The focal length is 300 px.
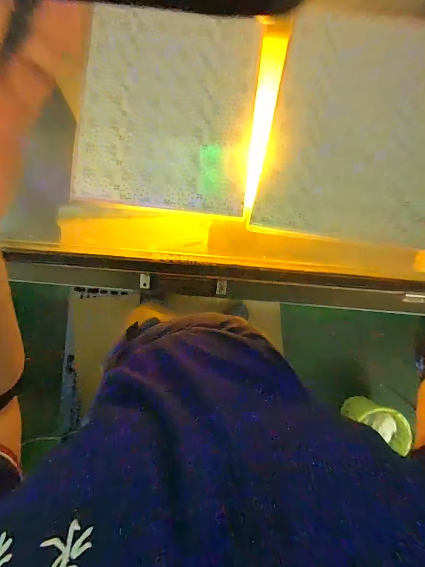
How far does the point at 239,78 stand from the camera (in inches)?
25.04

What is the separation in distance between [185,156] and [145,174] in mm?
93

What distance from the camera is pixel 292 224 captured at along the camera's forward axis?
595 millimetres

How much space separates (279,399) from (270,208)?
14.20 inches

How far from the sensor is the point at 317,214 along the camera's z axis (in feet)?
1.980

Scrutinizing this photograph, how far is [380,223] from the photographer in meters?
0.571

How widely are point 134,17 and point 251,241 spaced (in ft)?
1.768

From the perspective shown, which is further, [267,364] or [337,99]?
[337,99]

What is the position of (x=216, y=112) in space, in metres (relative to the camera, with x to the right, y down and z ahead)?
(0.008, -0.366, 0.639)

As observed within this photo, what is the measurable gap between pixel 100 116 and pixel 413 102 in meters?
0.647

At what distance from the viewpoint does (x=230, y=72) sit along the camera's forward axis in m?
0.633

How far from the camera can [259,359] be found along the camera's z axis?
17.62 inches

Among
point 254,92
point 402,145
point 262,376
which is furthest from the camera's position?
point 254,92

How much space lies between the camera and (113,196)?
25.13 inches

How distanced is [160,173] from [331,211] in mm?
363

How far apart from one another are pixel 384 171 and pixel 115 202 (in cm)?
54.0

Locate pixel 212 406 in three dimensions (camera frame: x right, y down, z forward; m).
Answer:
(-0.001, 0.180, 0.442)

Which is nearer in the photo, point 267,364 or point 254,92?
point 267,364

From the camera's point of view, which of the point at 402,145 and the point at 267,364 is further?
the point at 402,145

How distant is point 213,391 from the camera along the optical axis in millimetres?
446

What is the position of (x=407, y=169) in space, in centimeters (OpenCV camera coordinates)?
(36.3, -21.3, 56.3)

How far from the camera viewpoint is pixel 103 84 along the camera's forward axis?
2.113 feet

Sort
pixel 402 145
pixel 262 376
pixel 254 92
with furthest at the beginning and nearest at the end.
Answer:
pixel 254 92 → pixel 402 145 → pixel 262 376
